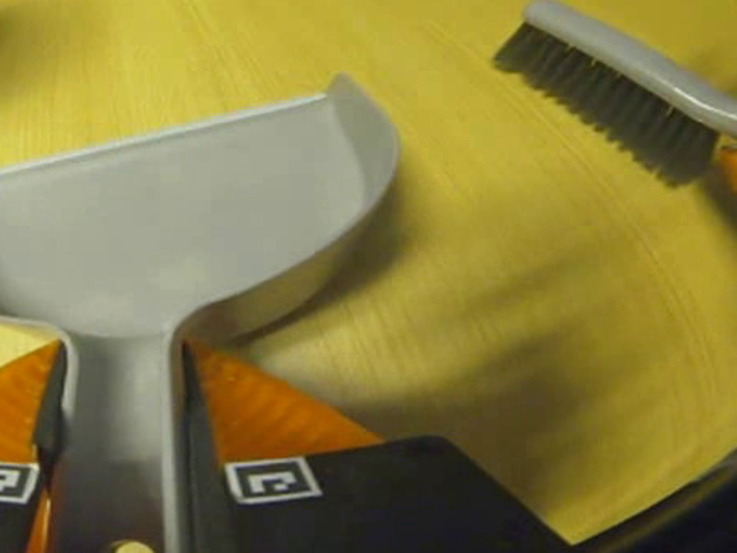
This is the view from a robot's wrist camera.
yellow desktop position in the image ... (523, 308)
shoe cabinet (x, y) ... not visible
